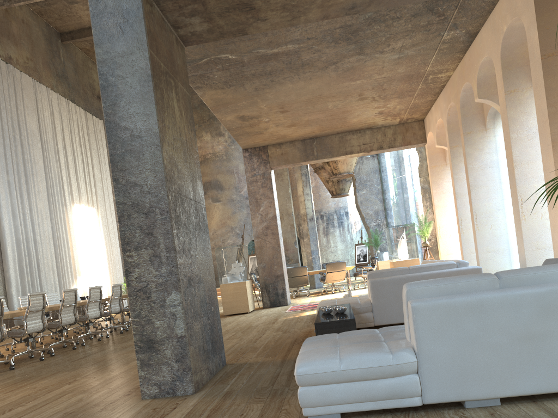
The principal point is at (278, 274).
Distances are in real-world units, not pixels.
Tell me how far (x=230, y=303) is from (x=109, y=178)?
46.1 ft

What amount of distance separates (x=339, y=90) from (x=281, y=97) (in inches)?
40.0

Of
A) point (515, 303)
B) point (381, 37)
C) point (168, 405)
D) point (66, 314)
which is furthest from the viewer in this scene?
point (66, 314)

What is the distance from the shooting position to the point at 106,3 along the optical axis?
379cm

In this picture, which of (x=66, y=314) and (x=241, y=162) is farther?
(x=241, y=162)

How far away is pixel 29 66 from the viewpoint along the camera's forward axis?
17.0 m

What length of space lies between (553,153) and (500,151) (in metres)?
24.5

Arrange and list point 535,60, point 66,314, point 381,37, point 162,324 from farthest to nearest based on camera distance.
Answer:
point 66,314 > point 381,37 > point 535,60 > point 162,324

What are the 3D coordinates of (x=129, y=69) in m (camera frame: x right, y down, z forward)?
(-1.18, -1.61, 3.79)

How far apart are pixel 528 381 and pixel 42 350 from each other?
6.97 metres

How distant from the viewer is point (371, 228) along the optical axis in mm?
17488

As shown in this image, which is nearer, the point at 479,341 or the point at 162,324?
the point at 479,341

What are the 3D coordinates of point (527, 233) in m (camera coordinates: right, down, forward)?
(3.19, -0.52, 6.16)

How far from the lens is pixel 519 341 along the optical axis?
8.48 feet

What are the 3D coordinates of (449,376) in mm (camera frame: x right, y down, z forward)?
(939, 565, 2631)

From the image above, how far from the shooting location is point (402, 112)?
10.2 metres

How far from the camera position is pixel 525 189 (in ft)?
20.2

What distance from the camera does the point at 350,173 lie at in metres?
15.6

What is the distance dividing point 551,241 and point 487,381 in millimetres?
4352

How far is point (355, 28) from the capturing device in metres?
6.18

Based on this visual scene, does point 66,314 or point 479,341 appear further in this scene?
point 66,314

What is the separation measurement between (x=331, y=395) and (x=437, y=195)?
30.5 ft

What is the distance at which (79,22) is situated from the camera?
18.8 metres
